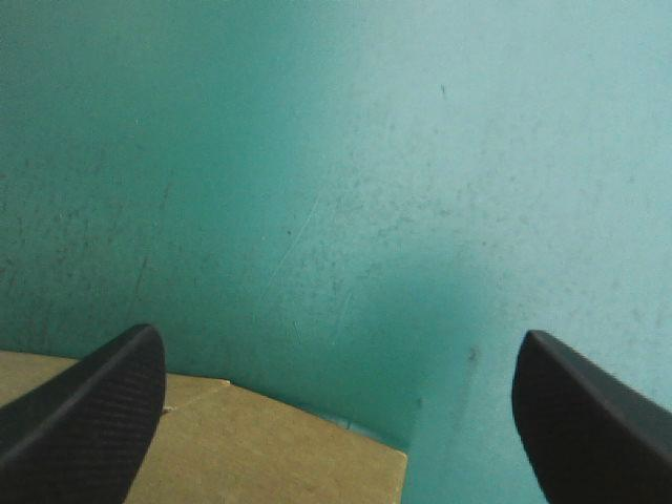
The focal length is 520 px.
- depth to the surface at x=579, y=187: 27 cm.
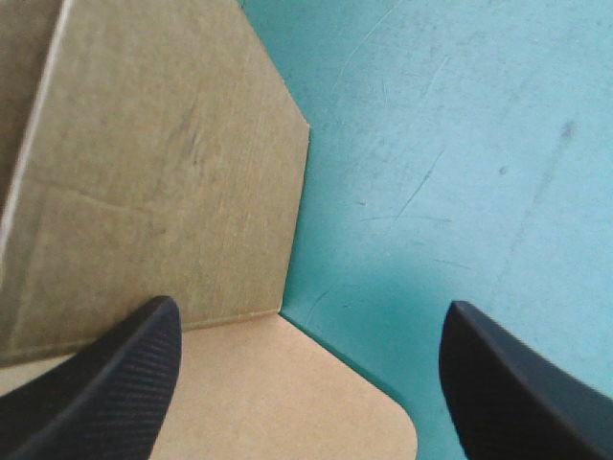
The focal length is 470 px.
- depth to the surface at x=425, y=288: 24 cm.
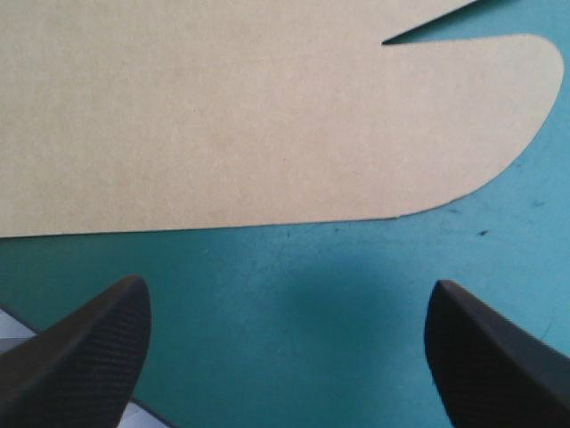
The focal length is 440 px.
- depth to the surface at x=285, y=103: 27 cm.
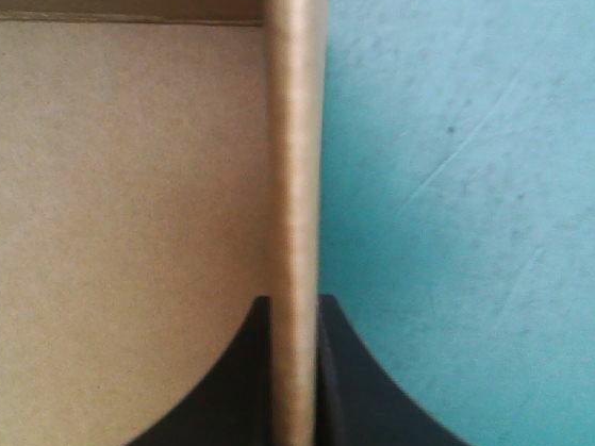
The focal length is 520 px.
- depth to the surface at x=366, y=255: 18 cm.
